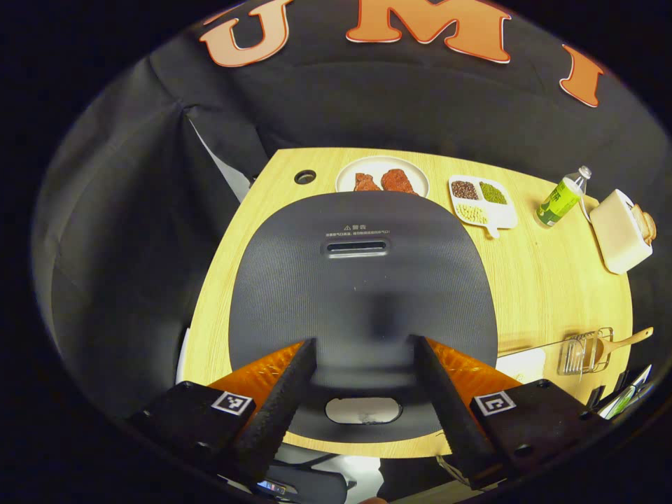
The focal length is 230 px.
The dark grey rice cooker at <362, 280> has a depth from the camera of seventeen centimetres.
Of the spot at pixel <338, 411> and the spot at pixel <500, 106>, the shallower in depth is the spot at pixel <338, 411>.
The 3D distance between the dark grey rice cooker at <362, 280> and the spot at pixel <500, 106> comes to fifty-eight centimetres.
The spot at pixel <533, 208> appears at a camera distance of forty centimetres.
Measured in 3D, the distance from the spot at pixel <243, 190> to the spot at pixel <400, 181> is ninety-four centimetres.
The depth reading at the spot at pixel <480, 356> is twelve centimetres.
